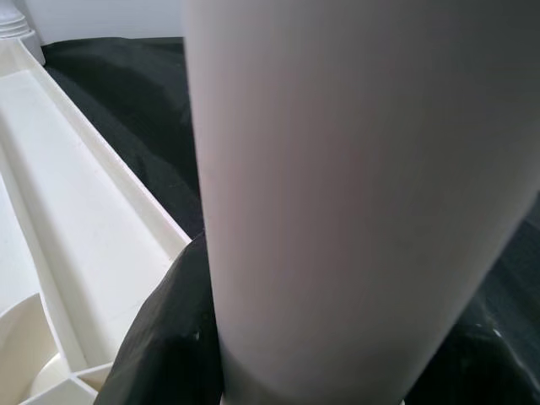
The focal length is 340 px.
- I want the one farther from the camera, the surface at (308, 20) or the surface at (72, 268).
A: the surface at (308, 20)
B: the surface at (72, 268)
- B
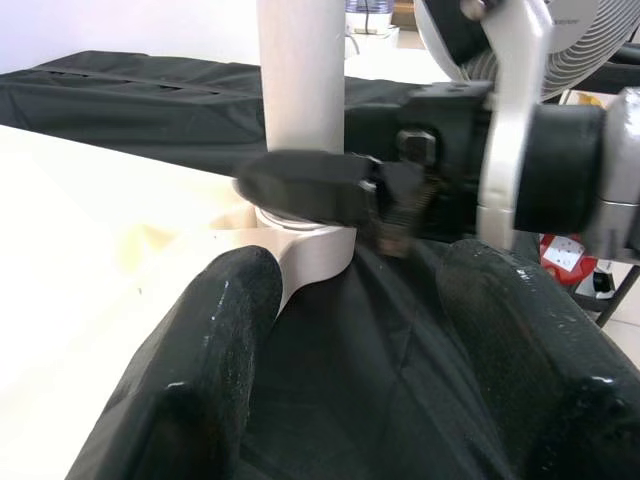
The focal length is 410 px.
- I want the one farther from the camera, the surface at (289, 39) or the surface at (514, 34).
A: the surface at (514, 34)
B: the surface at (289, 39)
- B
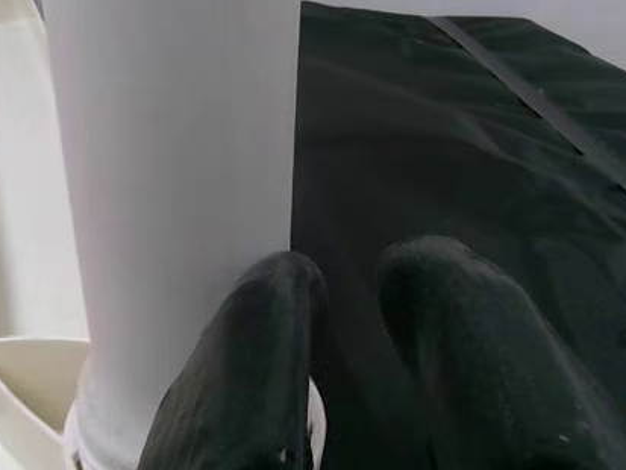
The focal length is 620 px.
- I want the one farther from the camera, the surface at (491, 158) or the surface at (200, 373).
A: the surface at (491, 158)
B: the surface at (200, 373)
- A
